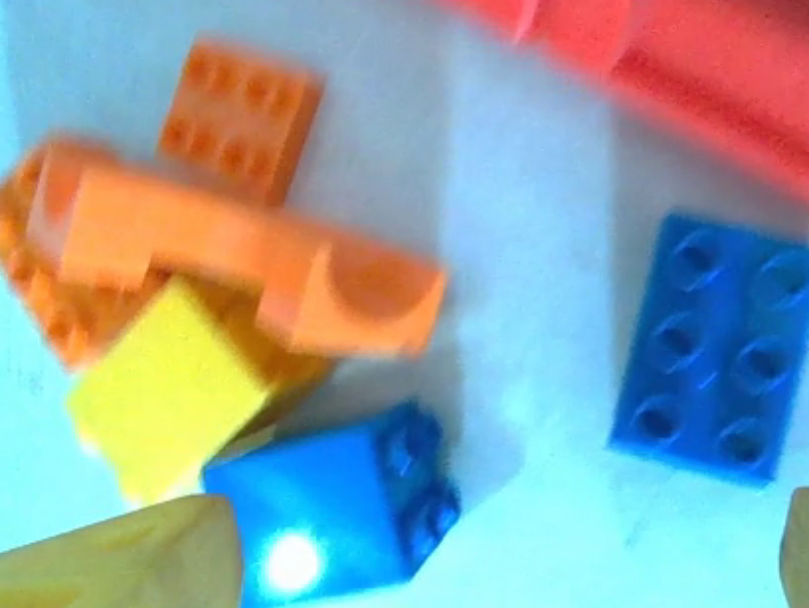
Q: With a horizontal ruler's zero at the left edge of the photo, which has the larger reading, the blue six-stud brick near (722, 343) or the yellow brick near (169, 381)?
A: The blue six-stud brick
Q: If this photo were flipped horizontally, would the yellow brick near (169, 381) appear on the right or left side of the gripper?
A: Right
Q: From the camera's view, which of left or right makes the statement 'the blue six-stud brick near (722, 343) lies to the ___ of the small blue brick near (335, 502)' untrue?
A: Left
